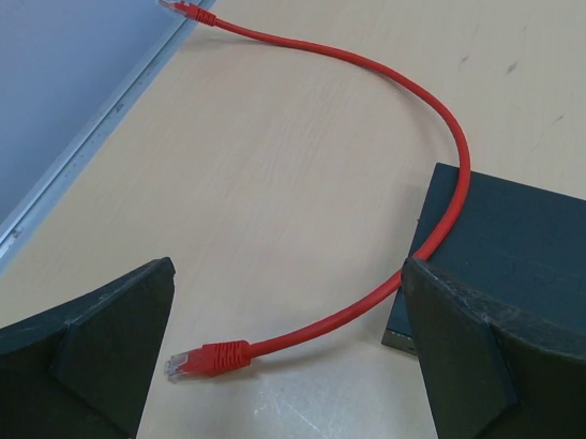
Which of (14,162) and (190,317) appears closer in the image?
(190,317)

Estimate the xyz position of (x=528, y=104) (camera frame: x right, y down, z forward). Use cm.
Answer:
(15.8, -7.7, 27.6)

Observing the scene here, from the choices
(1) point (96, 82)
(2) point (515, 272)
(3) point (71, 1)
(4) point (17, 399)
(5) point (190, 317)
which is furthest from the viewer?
(1) point (96, 82)

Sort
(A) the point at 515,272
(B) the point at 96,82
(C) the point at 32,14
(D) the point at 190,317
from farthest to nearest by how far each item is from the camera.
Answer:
(B) the point at 96,82, (C) the point at 32,14, (D) the point at 190,317, (A) the point at 515,272

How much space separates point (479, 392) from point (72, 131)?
34.3 centimetres

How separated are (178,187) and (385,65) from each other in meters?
0.175

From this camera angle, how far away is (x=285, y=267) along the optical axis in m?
0.229

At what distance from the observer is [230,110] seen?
29.9cm

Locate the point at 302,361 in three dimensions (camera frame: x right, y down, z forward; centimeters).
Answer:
(0.5, 6.8, 20.1)

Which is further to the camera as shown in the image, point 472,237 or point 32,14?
point 32,14

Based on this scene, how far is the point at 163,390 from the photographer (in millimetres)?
200

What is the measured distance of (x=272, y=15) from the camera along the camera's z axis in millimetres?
356

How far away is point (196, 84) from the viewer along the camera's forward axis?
0.318 m

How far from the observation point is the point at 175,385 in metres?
0.201

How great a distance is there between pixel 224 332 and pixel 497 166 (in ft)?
0.613

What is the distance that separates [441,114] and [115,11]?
0.269 metres

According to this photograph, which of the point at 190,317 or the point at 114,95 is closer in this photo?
the point at 190,317

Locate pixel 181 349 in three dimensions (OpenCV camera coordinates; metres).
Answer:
(-0.056, 0.065, 0.210)

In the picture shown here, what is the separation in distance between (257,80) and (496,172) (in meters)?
0.179

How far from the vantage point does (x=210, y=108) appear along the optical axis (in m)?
0.302

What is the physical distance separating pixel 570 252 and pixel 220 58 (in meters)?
0.275

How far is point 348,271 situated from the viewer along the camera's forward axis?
0.224 meters

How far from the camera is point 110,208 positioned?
262 millimetres
